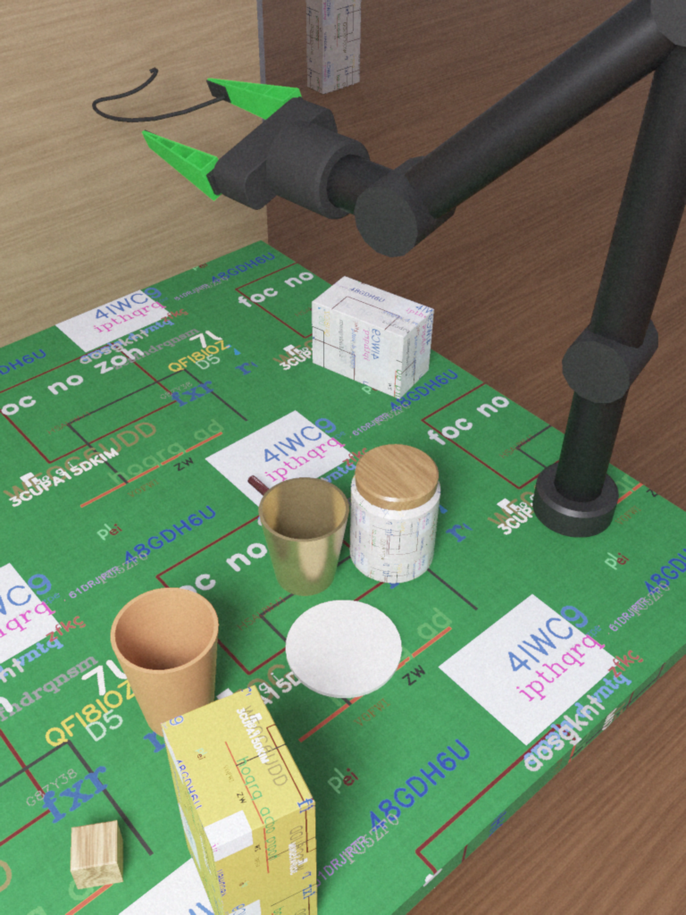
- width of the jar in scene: 3 inches
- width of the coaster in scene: 4 inches
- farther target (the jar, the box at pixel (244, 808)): the jar
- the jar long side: 5 inches
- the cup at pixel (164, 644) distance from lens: 30 inches
